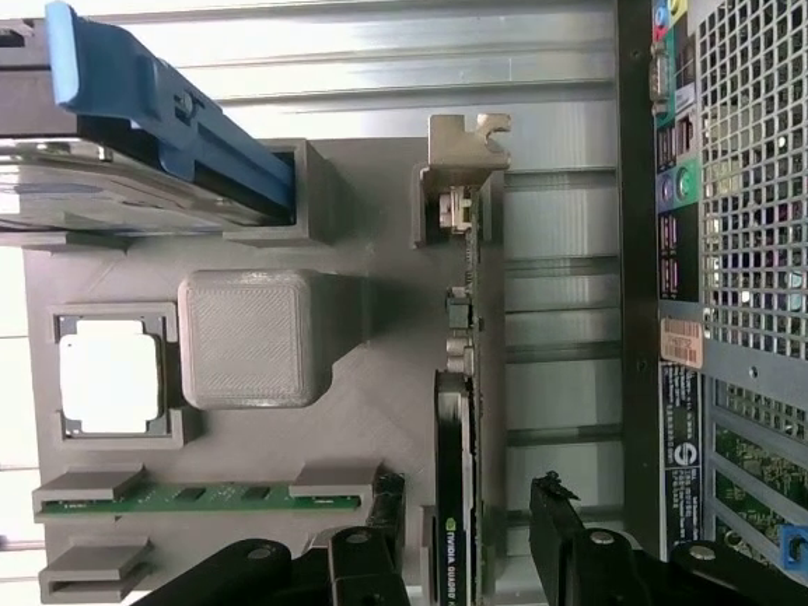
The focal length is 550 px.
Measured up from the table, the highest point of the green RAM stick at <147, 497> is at 31 mm.
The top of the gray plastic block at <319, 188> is 46 mm above the table.
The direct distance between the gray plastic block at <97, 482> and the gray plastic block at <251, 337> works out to 184 mm.
